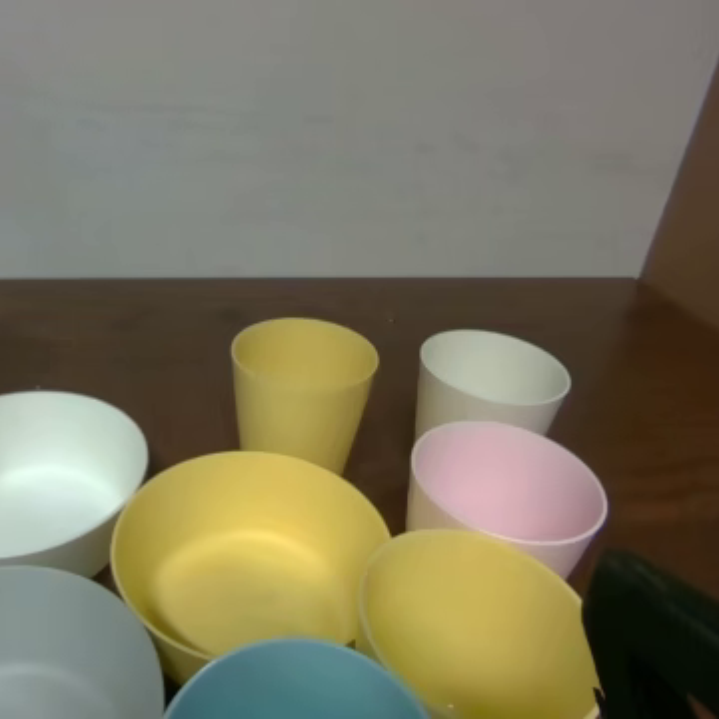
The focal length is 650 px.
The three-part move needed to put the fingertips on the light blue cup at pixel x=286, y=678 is 0.6 centimetres right, 9.7 centimetres down and 6.5 centimetres forward.
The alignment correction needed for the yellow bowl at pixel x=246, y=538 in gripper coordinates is 1.1 centimetres left and 15.2 centimetres down.
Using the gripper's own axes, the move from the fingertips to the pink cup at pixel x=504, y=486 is 11.2 centimetres right, 11.2 centimetres down and 18.3 centimetres forward.
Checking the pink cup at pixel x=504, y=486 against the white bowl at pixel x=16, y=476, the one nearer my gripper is the pink cup.
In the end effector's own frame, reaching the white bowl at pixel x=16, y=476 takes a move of 13.9 centimetres left, 13.7 centimetres down and 22.4 centimetres forward.
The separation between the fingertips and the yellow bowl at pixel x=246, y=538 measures 24.6 centimetres.
